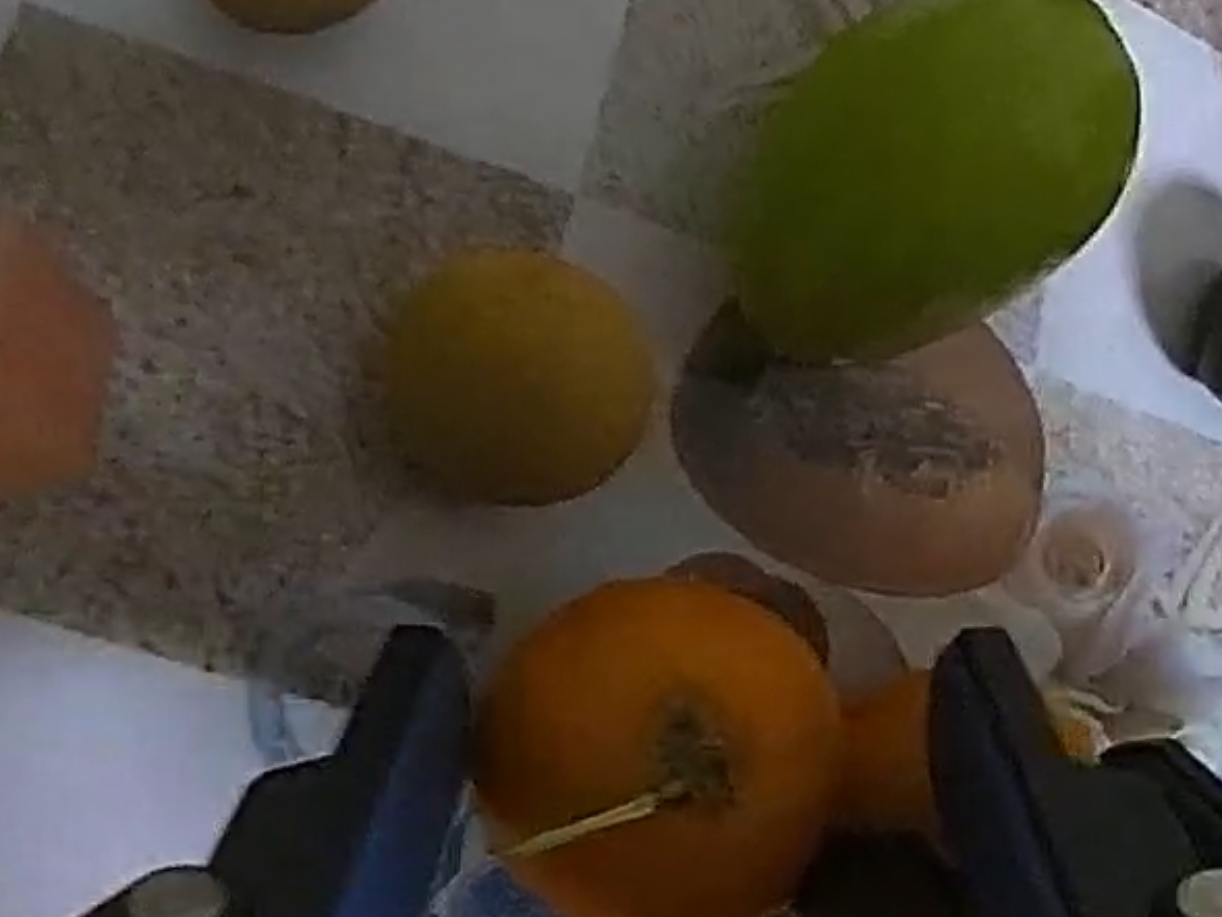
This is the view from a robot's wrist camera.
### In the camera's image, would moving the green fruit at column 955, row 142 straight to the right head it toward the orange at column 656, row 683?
no

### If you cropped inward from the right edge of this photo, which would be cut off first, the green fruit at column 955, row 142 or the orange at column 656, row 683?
the green fruit

